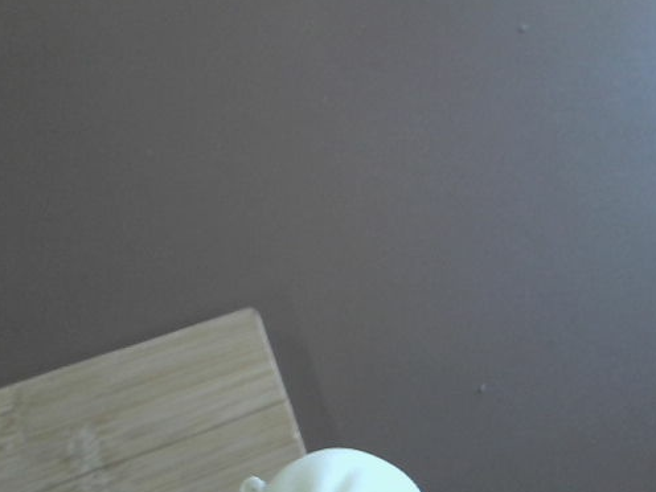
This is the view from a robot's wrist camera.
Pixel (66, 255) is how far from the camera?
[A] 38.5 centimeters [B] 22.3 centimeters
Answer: [B] 22.3 centimeters
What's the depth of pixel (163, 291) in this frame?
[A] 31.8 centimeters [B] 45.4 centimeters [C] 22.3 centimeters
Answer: [C] 22.3 centimeters
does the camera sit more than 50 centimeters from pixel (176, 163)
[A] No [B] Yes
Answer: [A] No
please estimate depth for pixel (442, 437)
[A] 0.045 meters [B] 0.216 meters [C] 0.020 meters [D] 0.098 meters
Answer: [B] 0.216 meters
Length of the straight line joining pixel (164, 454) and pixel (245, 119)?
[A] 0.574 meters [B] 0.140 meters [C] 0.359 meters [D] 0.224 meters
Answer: [B] 0.140 meters
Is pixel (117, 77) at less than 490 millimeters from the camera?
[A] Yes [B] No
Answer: [A] Yes
